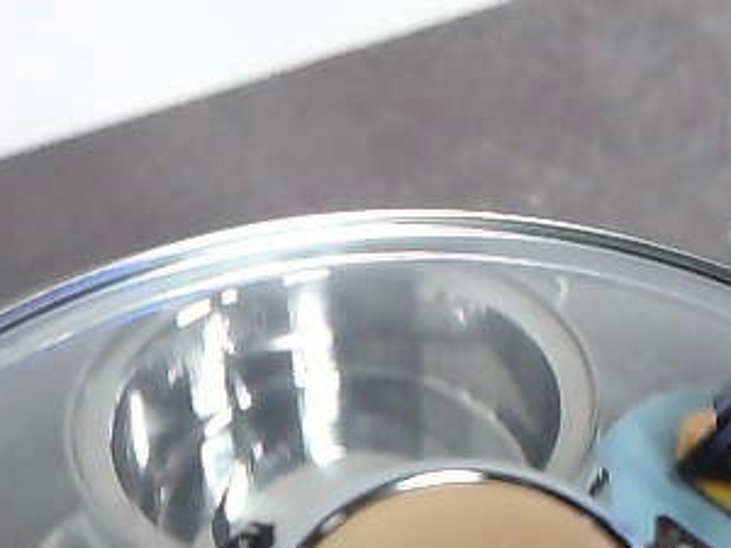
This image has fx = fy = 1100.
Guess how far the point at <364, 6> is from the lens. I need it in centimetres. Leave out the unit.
101.2
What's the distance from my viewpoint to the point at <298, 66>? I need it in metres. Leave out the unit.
0.993
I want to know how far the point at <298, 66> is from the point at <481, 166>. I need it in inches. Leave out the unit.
8.7
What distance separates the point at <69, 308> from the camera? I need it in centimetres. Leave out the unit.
19.1
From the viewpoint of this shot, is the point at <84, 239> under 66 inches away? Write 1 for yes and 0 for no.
1
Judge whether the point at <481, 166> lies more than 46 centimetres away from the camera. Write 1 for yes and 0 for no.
1
